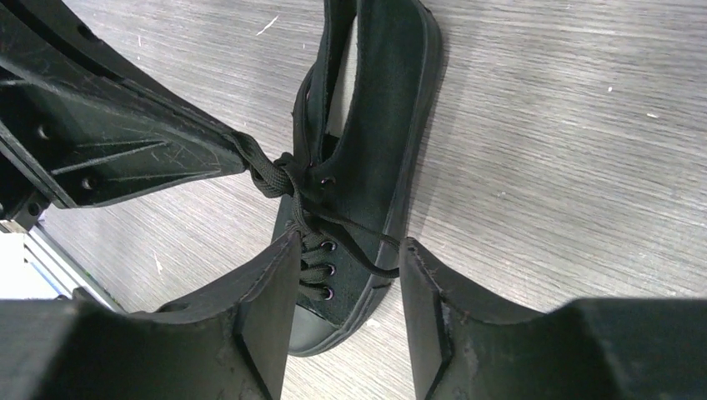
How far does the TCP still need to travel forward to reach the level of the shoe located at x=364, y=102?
Roughly 7.4 cm.
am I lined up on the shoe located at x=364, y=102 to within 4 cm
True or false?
true
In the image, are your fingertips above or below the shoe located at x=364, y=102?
Below.
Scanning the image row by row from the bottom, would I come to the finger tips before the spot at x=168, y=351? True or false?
False.
